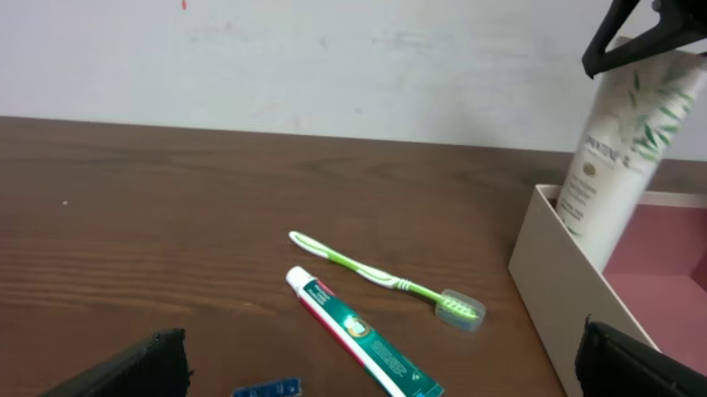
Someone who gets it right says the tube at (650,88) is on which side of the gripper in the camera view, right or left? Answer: right
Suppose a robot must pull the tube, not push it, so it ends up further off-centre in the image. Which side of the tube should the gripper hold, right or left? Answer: right
